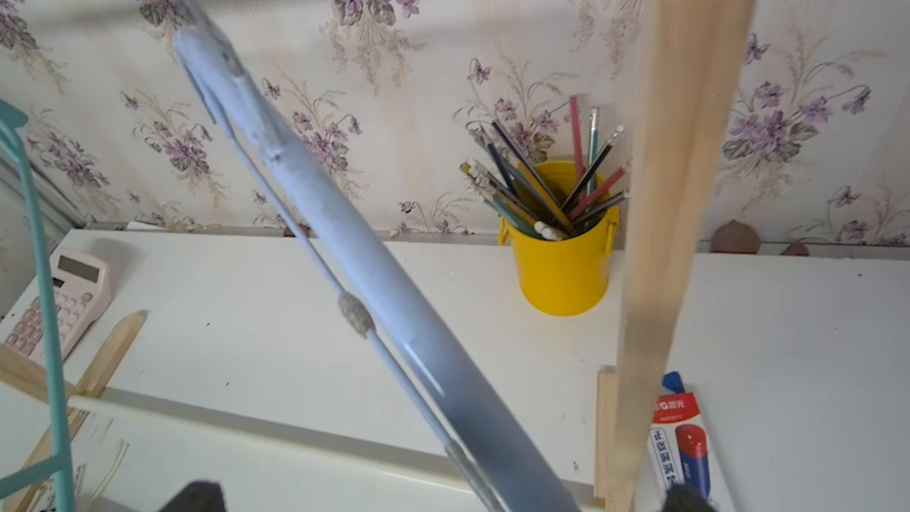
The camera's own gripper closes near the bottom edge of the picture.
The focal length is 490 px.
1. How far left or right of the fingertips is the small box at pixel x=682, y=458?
19.7 cm right
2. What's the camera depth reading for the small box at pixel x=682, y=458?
38.4 cm
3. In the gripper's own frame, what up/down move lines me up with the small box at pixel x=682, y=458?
23.3 cm down
